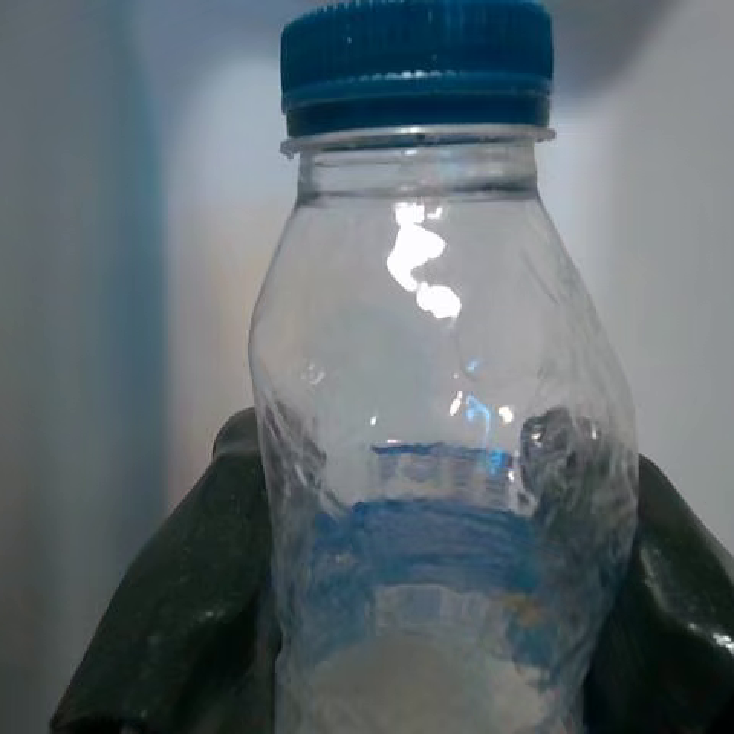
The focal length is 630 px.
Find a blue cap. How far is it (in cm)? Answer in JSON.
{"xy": [416, 63], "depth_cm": 5.7}
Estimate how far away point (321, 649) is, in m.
0.064
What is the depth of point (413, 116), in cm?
6.0
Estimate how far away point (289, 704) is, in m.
0.068
